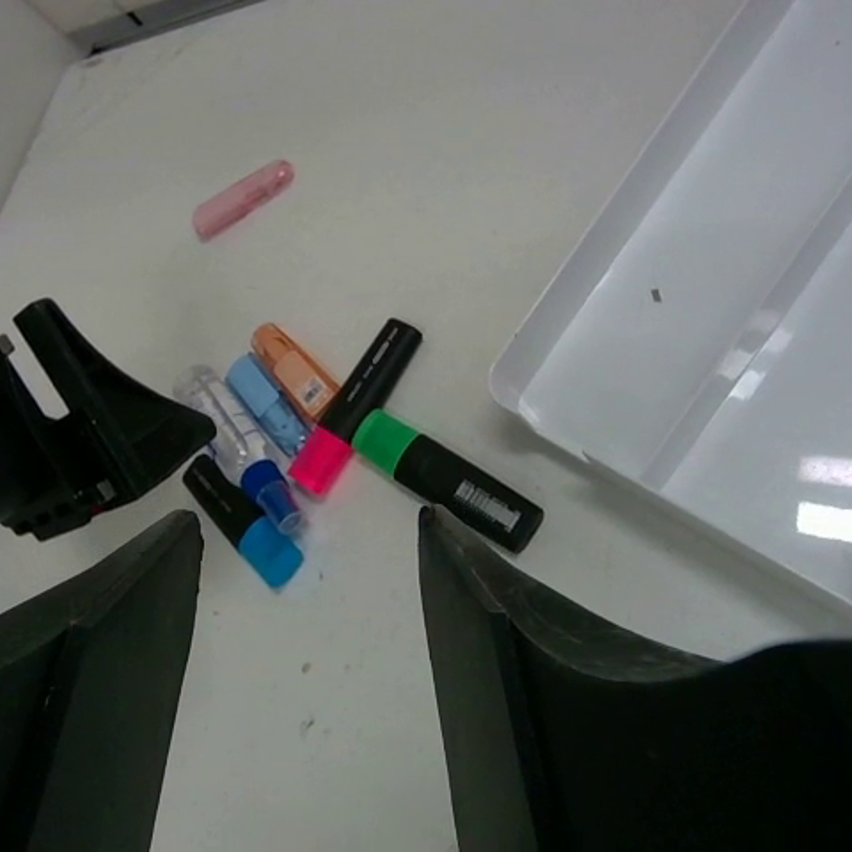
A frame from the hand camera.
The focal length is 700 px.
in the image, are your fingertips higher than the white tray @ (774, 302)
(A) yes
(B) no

B

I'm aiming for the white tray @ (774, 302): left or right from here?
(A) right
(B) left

A

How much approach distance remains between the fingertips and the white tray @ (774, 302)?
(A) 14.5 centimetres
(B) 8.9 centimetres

A

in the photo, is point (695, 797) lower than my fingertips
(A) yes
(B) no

A

